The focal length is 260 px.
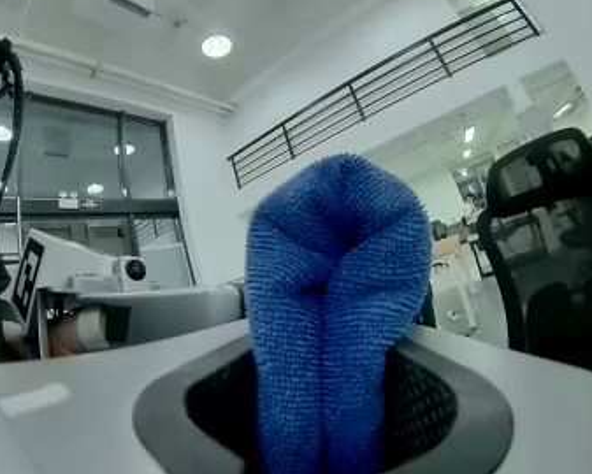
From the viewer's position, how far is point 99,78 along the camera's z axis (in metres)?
3.58

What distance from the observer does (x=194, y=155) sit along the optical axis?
514.6 cm

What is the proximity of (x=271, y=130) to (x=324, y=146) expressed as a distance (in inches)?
50.08

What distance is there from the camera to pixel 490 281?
295.1 cm

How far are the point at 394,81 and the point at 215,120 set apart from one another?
13.464 feet

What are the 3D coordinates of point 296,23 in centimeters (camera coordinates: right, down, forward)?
(-10.2, -420.5, 424.0)

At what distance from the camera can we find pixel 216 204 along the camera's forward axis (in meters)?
5.36

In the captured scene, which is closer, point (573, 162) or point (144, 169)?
point (573, 162)

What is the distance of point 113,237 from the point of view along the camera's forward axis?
391.5 centimetres

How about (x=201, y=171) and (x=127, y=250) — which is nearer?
(x=127, y=250)

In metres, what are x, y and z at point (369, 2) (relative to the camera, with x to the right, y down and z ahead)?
(1.267, -4.237, 3.544)

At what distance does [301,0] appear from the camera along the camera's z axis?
3919mm

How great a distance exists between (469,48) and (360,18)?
215.2 cm

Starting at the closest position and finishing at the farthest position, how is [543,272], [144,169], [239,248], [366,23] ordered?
[543,272] < [366,23] < [144,169] < [239,248]

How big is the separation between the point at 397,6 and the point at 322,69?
73.27 inches

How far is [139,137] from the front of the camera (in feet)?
15.16

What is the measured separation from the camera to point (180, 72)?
4.82 metres
